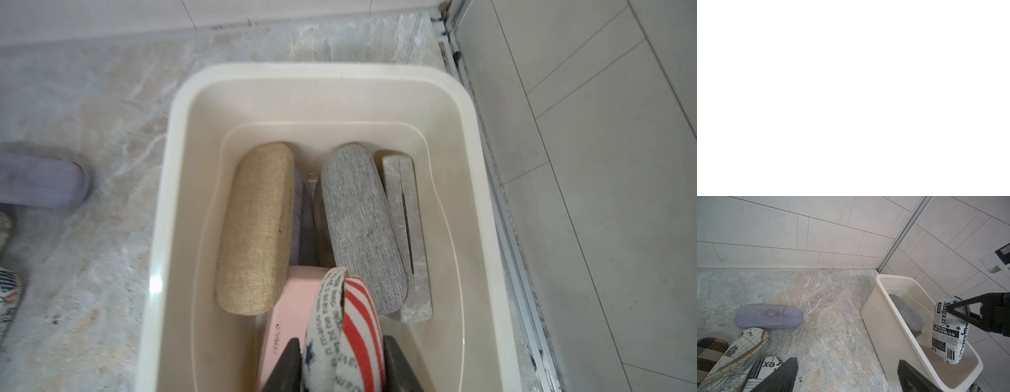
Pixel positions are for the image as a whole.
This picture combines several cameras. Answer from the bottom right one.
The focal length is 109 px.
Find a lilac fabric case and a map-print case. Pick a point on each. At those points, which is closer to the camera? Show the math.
Lilac fabric case: pixel (769, 318), depth ≈ 29.0 cm
Map-print case: pixel (739, 357), depth ≈ 22.5 cm
Comparison: 22.5 < 29.0
Closer: map-print case
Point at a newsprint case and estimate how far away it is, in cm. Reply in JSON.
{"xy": [947, 337], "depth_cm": 27.6}
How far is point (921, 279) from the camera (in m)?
0.591
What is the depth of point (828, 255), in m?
0.534
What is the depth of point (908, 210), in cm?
54.1
